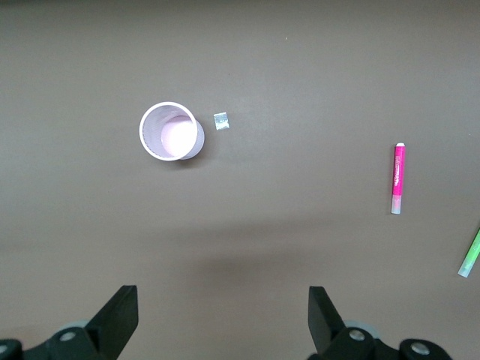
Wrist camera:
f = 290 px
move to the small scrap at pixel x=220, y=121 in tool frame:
3.0 cm to the left, then 14.2 cm up, then 38.5 cm forward
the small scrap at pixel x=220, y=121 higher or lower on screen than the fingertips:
higher
